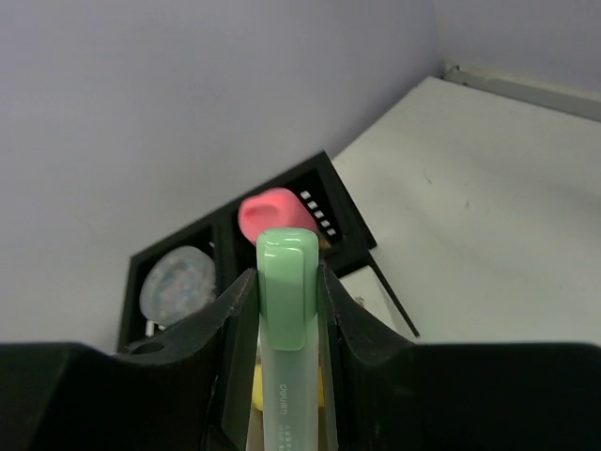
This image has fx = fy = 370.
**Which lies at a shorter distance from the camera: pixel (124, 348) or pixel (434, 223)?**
pixel (124, 348)

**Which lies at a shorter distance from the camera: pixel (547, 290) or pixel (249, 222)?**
pixel (249, 222)

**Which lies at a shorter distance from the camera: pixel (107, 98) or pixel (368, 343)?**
pixel (368, 343)

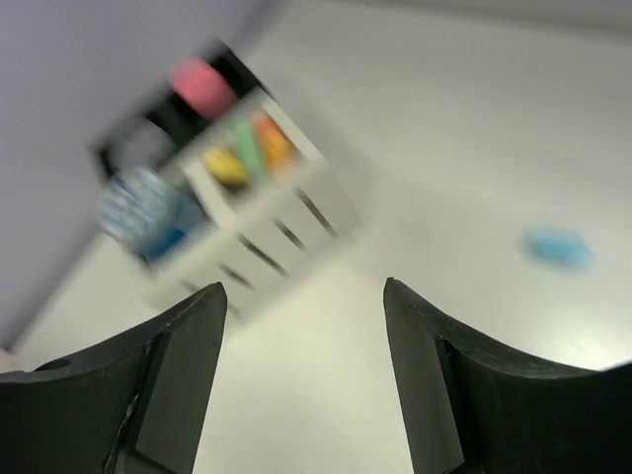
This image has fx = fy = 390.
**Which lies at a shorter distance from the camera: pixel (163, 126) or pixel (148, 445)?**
pixel (148, 445)

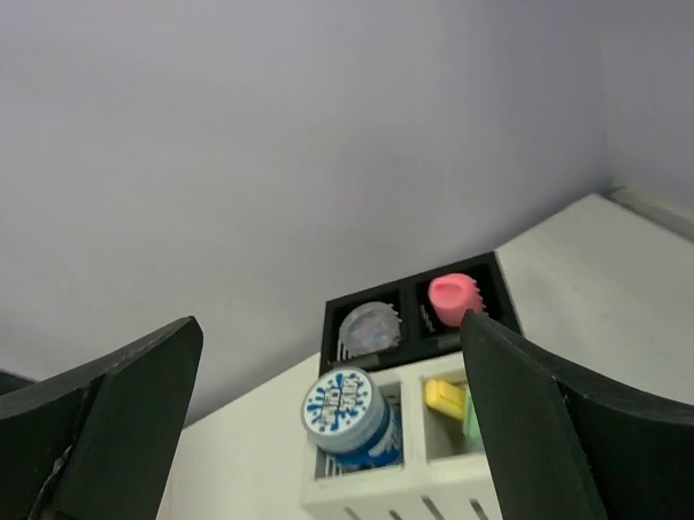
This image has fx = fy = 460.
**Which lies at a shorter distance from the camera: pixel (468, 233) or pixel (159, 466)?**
pixel (159, 466)

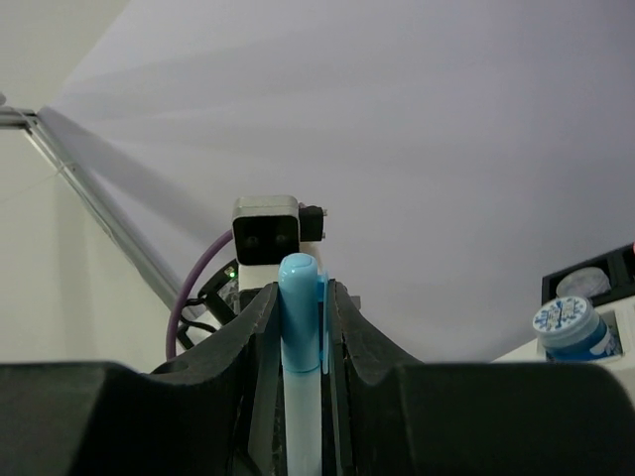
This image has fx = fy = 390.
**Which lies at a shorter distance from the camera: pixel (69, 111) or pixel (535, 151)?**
pixel (535, 151)

